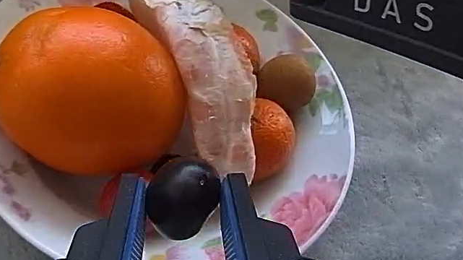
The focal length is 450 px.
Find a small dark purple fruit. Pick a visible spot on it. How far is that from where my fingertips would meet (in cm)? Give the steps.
Where the fingertips would meet: at (183, 190), depth ≈ 13.1 cm
Small dark purple fruit: at (182, 197), depth ≈ 10.9 cm
Ahead = object depth - fingertip depth = 10.9 - 13.1 = -2.2 cm
Right of the fingertips ≈ 0.0 cm
Down from the fingertips ≈ -0.4 cm
Distance = √(ahead² + right² + down²) = √((-2.2)² + 0.0² + (-0.4)²) = 2.2 cm
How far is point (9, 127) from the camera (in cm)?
14.9
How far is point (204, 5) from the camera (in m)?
0.178
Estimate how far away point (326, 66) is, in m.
0.222
